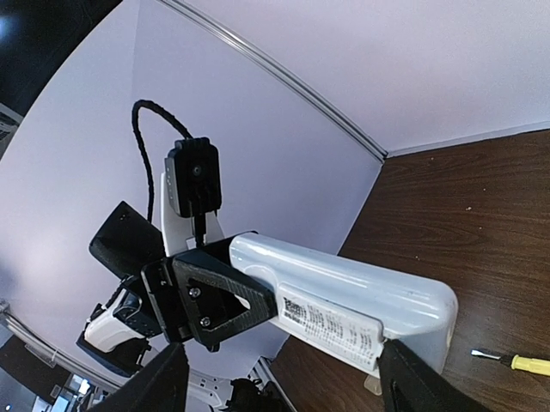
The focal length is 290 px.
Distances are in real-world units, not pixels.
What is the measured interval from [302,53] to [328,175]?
14.02 inches

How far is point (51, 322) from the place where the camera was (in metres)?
0.57

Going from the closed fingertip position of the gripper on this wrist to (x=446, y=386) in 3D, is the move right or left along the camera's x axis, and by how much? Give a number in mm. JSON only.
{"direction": "right", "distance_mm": 42}

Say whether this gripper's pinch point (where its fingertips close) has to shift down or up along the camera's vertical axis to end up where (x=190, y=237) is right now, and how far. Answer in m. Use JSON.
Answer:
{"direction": "up", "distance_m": 0.029}

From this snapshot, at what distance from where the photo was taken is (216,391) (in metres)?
0.49

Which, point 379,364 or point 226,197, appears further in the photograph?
point 226,197

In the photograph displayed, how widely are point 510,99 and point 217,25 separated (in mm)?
763

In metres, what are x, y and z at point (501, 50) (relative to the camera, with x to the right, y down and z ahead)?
(0.378, -0.262, 0.346)

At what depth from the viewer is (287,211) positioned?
0.80 metres

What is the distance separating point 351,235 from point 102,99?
0.76 meters

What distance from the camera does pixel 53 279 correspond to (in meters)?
0.58

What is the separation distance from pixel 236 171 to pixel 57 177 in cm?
48.4

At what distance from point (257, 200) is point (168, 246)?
56.3cm

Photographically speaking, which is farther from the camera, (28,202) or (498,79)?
(28,202)

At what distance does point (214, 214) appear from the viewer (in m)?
0.23

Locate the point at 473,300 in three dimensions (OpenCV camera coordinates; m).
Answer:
(0.300, 0.150, 0.365)

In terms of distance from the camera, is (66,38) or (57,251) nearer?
(57,251)

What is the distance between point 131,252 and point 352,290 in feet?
0.70

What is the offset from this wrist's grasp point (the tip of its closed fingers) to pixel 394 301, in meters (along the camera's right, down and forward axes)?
(0.039, -0.020, 0.001)

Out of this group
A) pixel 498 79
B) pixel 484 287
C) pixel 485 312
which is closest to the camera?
pixel 485 312

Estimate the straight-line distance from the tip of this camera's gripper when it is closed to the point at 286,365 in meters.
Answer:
0.68

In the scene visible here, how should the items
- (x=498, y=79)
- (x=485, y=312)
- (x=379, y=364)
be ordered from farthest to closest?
(x=498, y=79) > (x=485, y=312) > (x=379, y=364)

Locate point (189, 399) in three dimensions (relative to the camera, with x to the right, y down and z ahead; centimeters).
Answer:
(-26.2, 57.2, 69.3)

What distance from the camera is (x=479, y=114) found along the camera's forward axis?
0.50m

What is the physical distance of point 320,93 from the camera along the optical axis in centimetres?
81.1

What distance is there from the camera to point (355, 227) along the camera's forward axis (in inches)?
30.88

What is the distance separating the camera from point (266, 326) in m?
0.78
